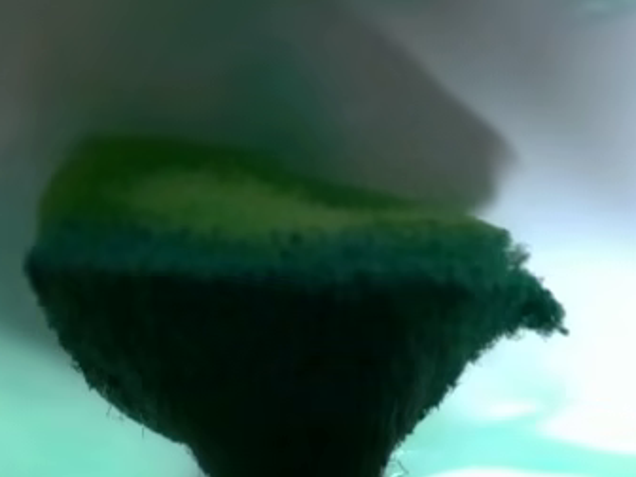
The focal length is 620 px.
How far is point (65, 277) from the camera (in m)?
0.078
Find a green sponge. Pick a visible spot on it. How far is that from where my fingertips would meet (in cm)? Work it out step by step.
Where the fingertips would meet: pixel (292, 472), depth ≈ 9.5 cm
Green sponge: pixel (275, 303), depth ≈ 7.2 cm
Forward = object depth − fingertip depth = 7.2 − 9.5 = -2.3 cm
Right of the fingertips ≈ -0.2 cm
Down from the fingertips ≈ -2.8 cm
Total distance = √(forward² + right² + down²) = √((-2.3)² + (-0.2)² + (-2.8)²) = 3.6 cm
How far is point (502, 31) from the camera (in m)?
0.074
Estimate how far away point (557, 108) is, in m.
0.079
